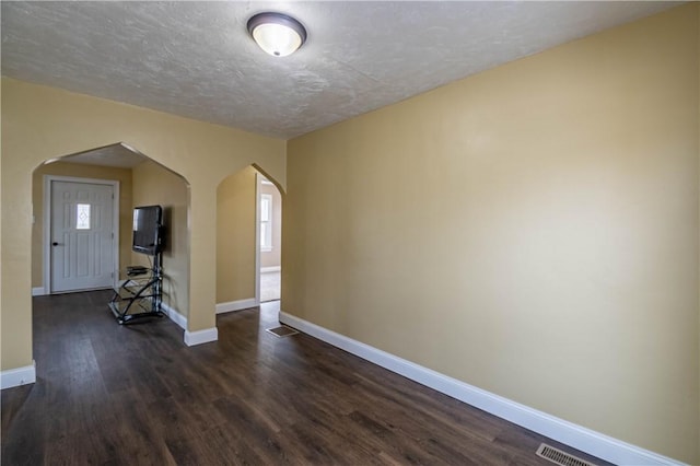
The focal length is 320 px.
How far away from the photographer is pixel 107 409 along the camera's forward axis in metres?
2.43

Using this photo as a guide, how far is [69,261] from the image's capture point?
6172 mm

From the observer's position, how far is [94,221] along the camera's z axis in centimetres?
647

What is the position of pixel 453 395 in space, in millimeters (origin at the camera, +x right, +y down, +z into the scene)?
(847, 1330, 2648)

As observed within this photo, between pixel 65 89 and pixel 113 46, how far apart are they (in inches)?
45.9

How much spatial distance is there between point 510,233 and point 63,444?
10.7 ft

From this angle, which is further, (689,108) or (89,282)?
(89,282)

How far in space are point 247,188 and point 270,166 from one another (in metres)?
1.12

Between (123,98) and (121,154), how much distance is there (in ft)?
9.50

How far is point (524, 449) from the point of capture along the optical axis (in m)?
2.06

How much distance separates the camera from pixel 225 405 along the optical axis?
2523 millimetres

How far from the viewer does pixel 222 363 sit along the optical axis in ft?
10.7

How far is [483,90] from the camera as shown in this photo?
8.12 feet

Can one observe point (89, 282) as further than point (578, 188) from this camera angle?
Yes

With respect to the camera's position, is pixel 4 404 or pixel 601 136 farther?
pixel 4 404

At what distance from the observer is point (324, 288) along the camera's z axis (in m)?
3.94

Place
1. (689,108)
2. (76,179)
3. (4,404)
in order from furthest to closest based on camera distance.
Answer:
(76,179) > (4,404) > (689,108)

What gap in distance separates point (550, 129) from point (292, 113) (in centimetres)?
235

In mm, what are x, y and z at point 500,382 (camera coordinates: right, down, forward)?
(1118, 1110, 2404)

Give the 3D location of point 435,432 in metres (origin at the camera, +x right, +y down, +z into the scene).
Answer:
(0.59, 1.37, 2.22)

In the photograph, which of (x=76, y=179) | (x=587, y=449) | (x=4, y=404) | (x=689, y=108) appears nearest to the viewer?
(x=689, y=108)

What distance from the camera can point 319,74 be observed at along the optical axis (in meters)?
2.52

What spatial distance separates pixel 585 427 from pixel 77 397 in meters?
3.70
